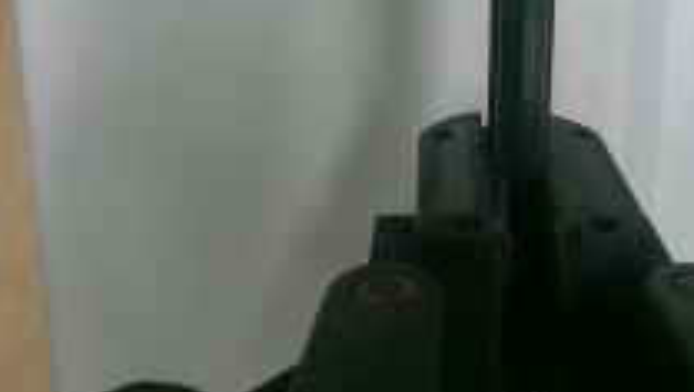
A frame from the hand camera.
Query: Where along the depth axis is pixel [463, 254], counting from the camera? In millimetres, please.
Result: 79
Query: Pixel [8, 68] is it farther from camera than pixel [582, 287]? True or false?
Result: True
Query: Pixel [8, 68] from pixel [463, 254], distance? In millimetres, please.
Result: 359
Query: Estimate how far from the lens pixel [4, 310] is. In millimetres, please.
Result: 413
